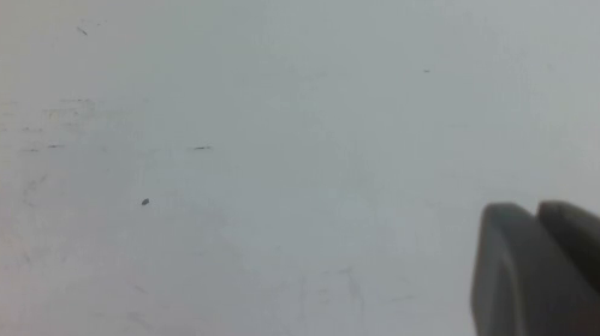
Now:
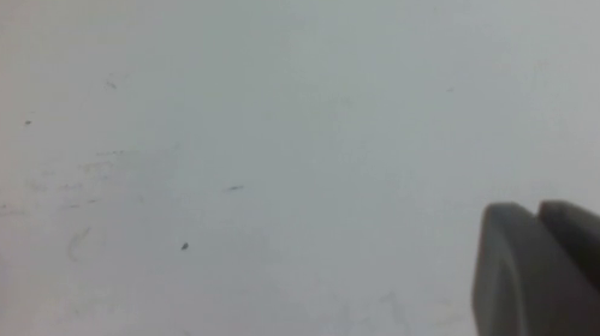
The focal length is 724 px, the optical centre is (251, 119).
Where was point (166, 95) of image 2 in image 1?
[139, 48]
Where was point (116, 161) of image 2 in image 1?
[81, 110]
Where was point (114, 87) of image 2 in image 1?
[86, 34]
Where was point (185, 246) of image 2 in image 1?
[145, 202]
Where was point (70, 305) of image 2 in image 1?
[21, 250]
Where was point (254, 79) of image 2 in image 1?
[230, 42]
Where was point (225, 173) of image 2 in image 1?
[192, 133]
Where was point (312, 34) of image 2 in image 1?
[293, 3]
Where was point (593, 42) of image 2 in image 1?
[570, 43]
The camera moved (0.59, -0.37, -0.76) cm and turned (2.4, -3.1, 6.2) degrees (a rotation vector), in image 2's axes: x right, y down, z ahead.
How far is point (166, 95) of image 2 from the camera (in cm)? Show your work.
Match in image 1: (139, 48)
Lens distortion: small
With the camera's turn undone = (139, 48) rotated by (-2.4, 3.1, -6.2) degrees = (174, 89)
Disparity in x = 174 − 166 = 8 px, too small to triangulate
Depth ≈ 47.7 cm
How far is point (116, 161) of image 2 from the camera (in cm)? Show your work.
Match in image 1: (81, 110)
Lens distortion: small
With the camera's turn undone = (81, 110) rotated by (-2.4, 3.1, -6.2) degrees = (123, 156)
Disparity in x = 123 − 116 = 7 px, too small to triangulate
Depth ≈ 42.4 cm
